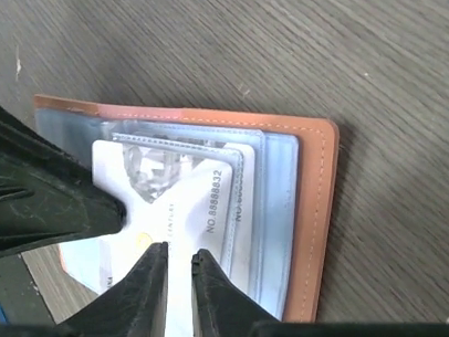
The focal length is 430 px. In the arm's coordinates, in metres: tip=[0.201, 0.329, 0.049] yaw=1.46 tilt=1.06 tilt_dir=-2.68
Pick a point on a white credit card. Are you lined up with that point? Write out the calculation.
White credit card: pixel (176, 195)
Where the gripper would land if lowered straight down: (234, 248)
Offset right in the picture: about -0.007 m
Offset up in the picture: about 0.021 m
Picture right, in the arm's axes = (cos(yaw), sin(yaw)) = (cos(1.46), sin(1.46)) = (0.111, 0.994)
Picture up, in the arm's axes = (-sin(yaw), cos(yaw)) = (-0.994, 0.111)
Move = offset right * picture right + offset up * picture up = -0.007 * (0.111, 0.994) + 0.021 * (-0.994, 0.111) = (-0.022, -0.005) m
Goal = tip + move = (0.201, 0.329) + (-0.022, -0.005) = (0.179, 0.324) m
Distance to move = sqrt((-0.022)^2 + (-0.005)^2) = 0.023 m
Lined up (within 0.02 m)? 0.023 >= 0.02, so no
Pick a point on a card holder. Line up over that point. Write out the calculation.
Card holder: pixel (319, 135)
Where the gripper would land if lowered straight down: (234, 248)
Offset right in the picture: about 0.040 m
Offset up in the picture: about 0.041 m
Picture right, in the arm's axes = (cos(yaw), sin(yaw)) = (cos(1.46), sin(1.46)) = (0.111, 0.994)
Picture up, in the arm's axes = (-sin(yaw), cos(yaw)) = (-0.994, 0.111)
Move = offset right * picture right + offset up * picture up = 0.040 * (0.111, 0.994) + 0.041 * (-0.994, 0.111) = (-0.036, 0.044) m
Goal = tip + move = (0.201, 0.329) + (-0.036, 0.044) = (0.165, 0.373) m
Distance to move = sqrt((-0.036)^2 + 0.044^2) = 0.057 m
Lined up to begin with (within 0.02 m)? 0.057 >= 0.02, so no
